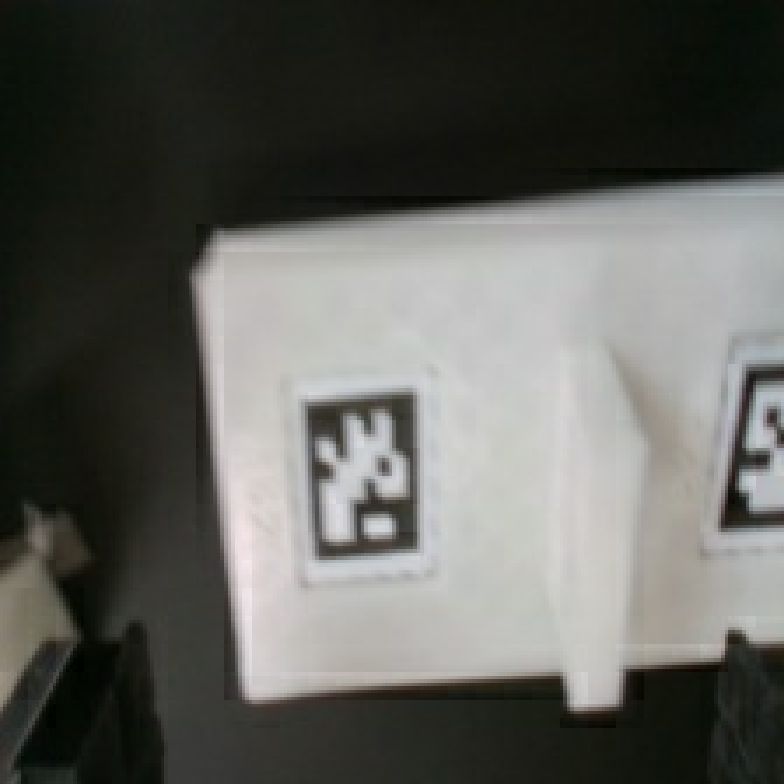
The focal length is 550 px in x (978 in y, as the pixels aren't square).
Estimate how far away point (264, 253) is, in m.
0.09
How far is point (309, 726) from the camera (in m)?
0.13
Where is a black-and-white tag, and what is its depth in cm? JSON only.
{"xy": [362, 456], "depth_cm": 9.7}
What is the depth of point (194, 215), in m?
0.10
